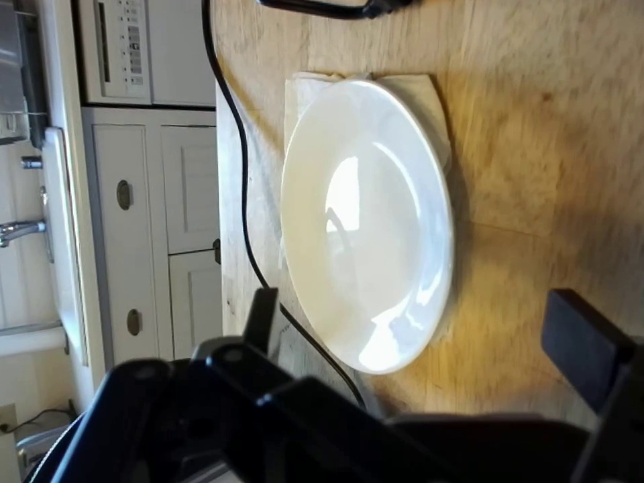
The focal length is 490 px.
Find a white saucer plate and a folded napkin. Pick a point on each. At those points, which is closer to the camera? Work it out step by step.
White saucer plate: at (368, 225), depth ≈ 30.4 cm
Folded napkin: at (428, 104), depth ≈ 24.9 cm
Compare the depths: 24.9 < 30.4
Answer: folded napkin
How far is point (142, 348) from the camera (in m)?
1.413
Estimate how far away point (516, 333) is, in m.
0.231
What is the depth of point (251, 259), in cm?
43.7
